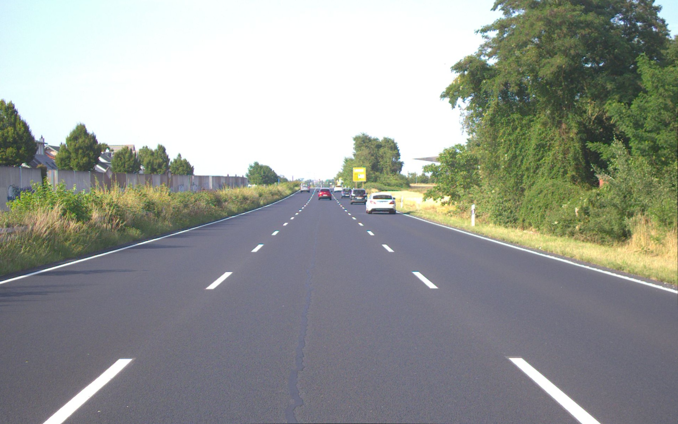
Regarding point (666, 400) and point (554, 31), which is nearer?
point (666, 400)

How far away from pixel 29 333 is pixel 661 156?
120 feet

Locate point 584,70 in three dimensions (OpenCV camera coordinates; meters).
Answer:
(11.12, -6.09, 54.25)

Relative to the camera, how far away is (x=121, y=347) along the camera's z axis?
1183cm

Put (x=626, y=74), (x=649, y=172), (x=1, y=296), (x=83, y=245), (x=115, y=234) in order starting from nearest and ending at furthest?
(x=1, y=296), (x=83, y=245), (x=115, y=234), (x=649, y=172), (x=626, y=74)

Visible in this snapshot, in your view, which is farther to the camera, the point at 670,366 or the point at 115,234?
the point at 115,234

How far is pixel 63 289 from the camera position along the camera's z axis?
19.0m

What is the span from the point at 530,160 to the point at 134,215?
21469mm

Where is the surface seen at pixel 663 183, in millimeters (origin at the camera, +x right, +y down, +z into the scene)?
(11715, -845, 43376)

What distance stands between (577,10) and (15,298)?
37066 mm

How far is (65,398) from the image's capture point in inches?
354

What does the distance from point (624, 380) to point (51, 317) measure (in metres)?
7.41

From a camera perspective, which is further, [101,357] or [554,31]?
[554,31]

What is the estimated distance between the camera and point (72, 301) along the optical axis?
16666 millimetres

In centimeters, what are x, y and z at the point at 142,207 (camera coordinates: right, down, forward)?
(-651, 0, 4054)

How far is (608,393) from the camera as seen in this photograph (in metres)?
9.37

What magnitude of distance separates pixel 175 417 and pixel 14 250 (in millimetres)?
16157

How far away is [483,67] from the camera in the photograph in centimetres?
5328

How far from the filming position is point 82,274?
21971 millimetres

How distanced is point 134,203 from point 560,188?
20.3 meters

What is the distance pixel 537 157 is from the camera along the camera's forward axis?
54.4 m

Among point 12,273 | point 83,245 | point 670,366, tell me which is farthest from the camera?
point 83,245

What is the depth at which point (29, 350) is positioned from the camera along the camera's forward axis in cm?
1163
